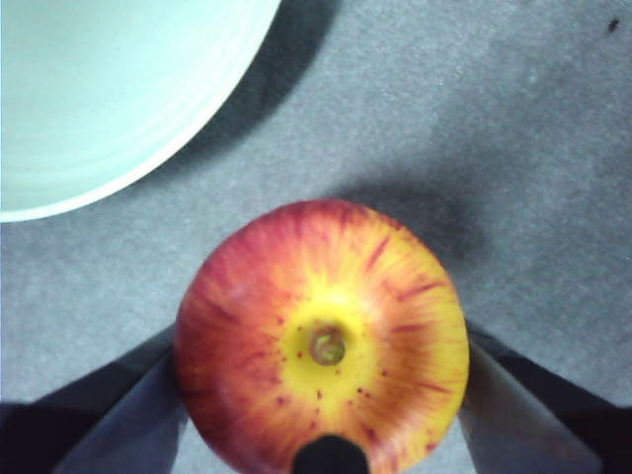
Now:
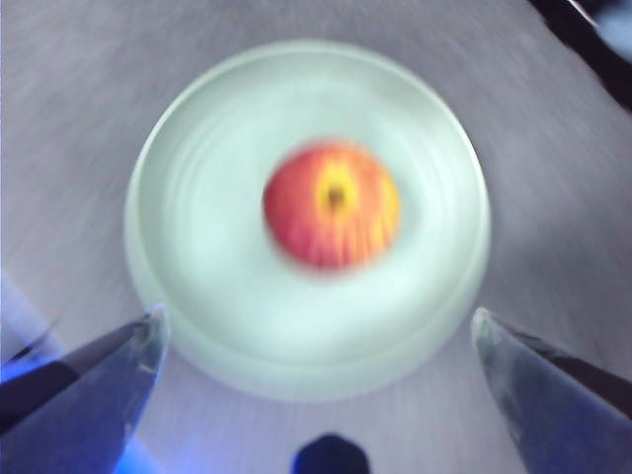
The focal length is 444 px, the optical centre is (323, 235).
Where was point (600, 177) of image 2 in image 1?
out of view
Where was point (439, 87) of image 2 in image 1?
out of view
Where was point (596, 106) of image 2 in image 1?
out of view
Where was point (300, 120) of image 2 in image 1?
out of view
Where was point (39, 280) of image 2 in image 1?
out of view
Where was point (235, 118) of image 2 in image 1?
out of view
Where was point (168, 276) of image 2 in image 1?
out of view
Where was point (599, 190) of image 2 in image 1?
out of view
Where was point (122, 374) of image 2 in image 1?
on the gripper
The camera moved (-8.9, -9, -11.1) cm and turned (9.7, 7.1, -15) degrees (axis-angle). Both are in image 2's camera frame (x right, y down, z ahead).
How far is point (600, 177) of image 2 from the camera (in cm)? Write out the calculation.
Match in image 1: out of view, so can't triangulate
Depth by eye: about 27.9 cm
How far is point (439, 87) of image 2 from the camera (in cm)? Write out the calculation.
Match in image 1: out of view, so can't triangulate
Depth by eye: about 28.3 cm
